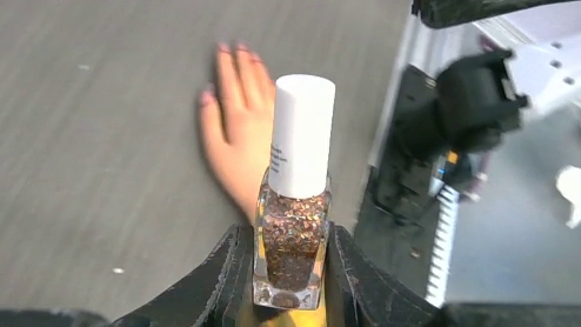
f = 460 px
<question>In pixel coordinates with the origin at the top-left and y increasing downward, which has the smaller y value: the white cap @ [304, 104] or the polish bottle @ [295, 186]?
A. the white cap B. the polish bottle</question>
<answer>A</answer>
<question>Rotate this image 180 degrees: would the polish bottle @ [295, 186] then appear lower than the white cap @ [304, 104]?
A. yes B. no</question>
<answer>B</answer>
